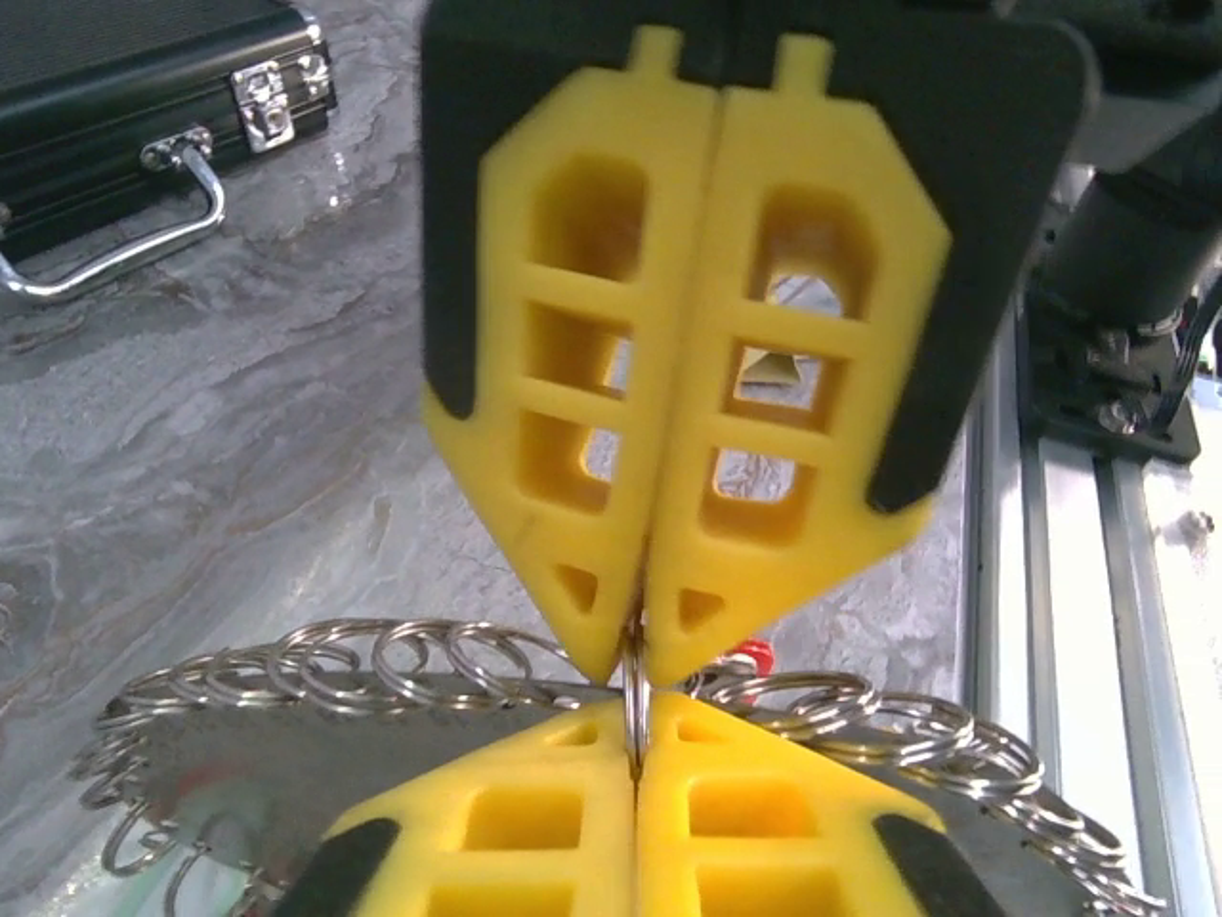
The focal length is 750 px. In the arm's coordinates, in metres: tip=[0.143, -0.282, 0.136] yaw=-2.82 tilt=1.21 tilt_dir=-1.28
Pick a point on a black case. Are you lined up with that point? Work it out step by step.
Black case: pixel (134, 96)
Spot straight below the gripper: (630, 741)
Offset right in the picture ≈ -0.218 m
Offset up in the picture ≈ 0.305 m
Picture right, in the arm's axes = (cos(yaw), sin(yaw)) = (cos(-2.82), sin(-2.82)) = (-0.949, -0.316)
Picture up, in the arm's axes = (-sin(yaw), cos(yaw)) = (0.316, -0.949)
Move = offset right × picture right + offset up × picture up = -0.218 × (-0.949, -0.316) + 0.305 × (0.316, -0.949) = (0.303, -0.221) m
Goal = tip + move = (0.143, -0.282) + (0.303, -0.221) = (0.446, -0.503) m
Distance to move = √(0.303² + (-0.221)²) = 0.375 m
Lined up (within 0.02 m)? 0.375 ≥ 0.02, so no
